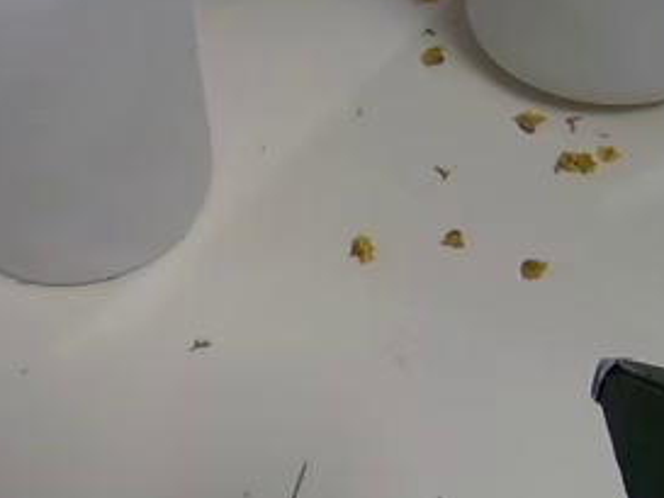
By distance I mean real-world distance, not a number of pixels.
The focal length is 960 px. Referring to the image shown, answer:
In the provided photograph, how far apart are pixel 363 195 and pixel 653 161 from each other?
75 millimetres

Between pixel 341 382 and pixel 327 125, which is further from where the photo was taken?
pixel 327 125

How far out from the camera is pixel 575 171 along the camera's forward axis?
0.265 metres

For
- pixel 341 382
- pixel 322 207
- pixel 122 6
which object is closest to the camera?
pixel 122 6

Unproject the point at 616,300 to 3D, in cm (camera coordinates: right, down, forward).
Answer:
(6.7, 1.3, 24.1)

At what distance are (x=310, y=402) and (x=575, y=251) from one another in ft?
0.256

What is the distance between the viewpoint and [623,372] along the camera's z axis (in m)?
0.106

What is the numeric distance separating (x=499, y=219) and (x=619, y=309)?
3.8 centimetres

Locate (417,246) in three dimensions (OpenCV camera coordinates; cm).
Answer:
(2.1, 0.0, 25.1)

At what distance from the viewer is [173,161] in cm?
23.6

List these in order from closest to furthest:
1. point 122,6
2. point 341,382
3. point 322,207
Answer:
point 122,6 < point 341,382 < point 322,207

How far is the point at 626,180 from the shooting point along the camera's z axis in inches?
10.34

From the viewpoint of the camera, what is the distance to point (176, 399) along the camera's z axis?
0.224 metres

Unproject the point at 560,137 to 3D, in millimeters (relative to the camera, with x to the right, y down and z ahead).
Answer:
(60, -30, 273)

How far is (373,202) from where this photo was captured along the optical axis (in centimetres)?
26.1

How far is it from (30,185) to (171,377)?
0.186 ft

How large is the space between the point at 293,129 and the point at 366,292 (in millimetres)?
59

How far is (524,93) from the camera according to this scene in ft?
0.928

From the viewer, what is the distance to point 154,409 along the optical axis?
0.730 ft

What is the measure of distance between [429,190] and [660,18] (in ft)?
0.226

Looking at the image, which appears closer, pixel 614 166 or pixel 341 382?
pixel 341 382

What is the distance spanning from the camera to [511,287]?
0.244 metres
